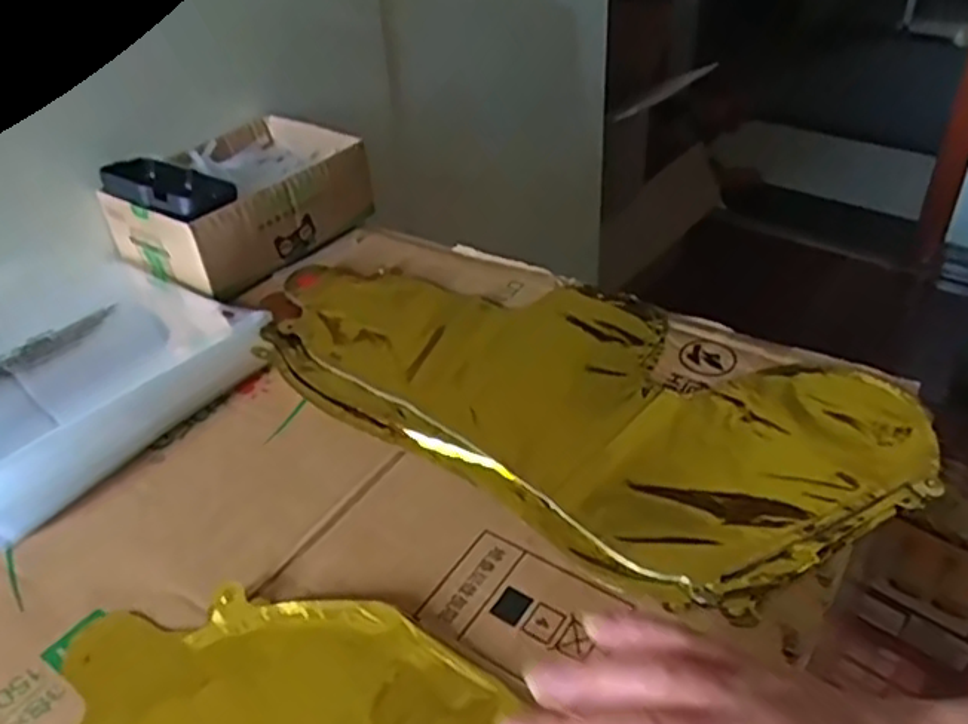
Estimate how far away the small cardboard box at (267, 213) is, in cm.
69.5
